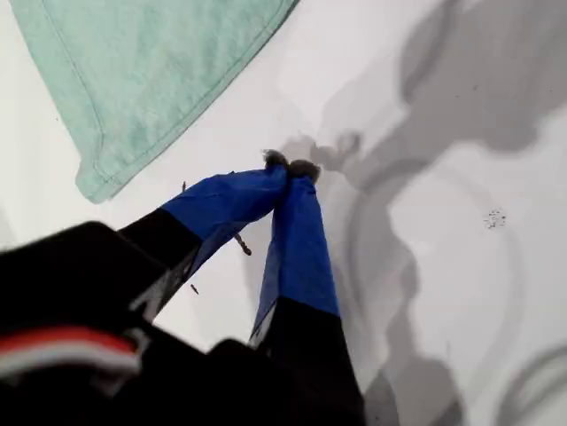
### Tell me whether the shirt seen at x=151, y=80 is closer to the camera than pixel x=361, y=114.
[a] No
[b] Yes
a

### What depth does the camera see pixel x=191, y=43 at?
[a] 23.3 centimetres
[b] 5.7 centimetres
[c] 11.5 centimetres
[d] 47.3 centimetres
a

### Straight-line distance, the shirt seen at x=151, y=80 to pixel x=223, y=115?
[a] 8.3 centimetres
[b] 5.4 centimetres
b

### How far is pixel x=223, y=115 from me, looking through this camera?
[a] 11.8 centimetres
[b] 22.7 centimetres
b

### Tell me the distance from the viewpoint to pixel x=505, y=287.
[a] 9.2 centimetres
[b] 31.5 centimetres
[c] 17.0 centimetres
c

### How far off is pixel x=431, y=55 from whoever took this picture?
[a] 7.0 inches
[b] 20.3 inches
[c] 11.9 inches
a

